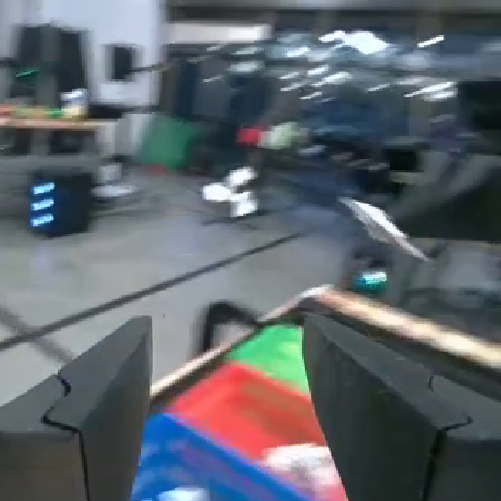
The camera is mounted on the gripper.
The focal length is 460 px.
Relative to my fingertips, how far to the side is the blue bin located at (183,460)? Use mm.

15 to the left

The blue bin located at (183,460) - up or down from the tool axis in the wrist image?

down

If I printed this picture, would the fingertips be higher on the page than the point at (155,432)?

yes

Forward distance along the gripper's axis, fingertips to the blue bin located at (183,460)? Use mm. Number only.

200

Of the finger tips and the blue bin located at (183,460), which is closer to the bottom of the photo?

the blue bin located at (183,460)

